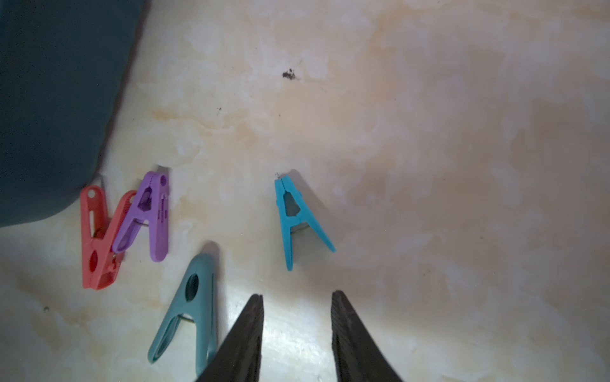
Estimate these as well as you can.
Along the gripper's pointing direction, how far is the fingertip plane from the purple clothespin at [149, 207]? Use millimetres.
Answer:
About 50 mm
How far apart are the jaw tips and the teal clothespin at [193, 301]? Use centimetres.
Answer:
About 6.3 cm
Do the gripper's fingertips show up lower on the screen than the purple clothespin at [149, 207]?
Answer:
Yes
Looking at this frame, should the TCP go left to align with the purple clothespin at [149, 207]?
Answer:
Yes
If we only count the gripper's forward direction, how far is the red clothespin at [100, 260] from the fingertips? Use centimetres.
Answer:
About 3.0 cm
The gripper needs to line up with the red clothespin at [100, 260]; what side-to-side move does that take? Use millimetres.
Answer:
117 mm left
